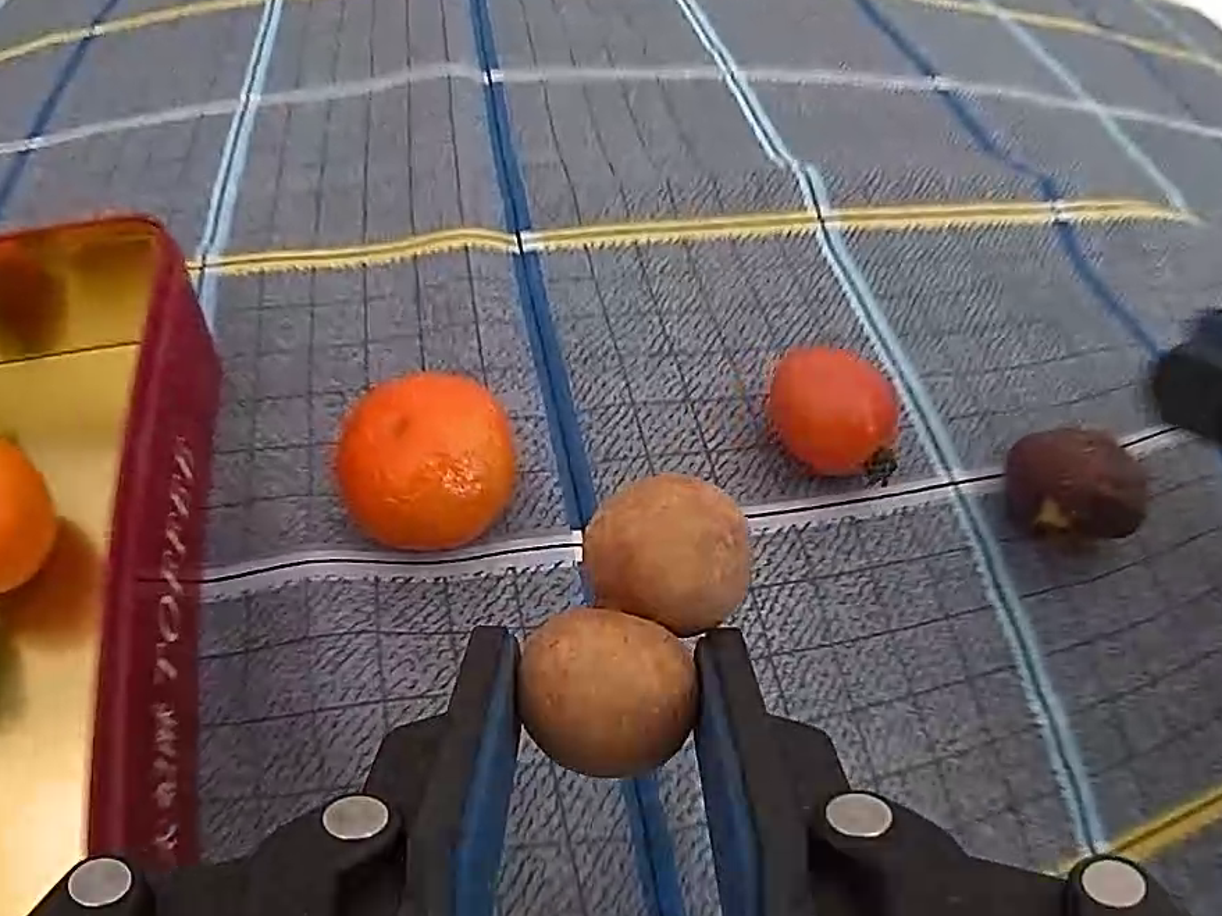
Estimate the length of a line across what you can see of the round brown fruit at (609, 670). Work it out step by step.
Physical span ≈ 2.3 cm
Endpoints: (609, 609), (609, 779)
Apparent span = 779 − 609 = 170 px
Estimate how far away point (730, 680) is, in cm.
10.1
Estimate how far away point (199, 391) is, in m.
0.203
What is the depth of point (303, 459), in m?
0.212
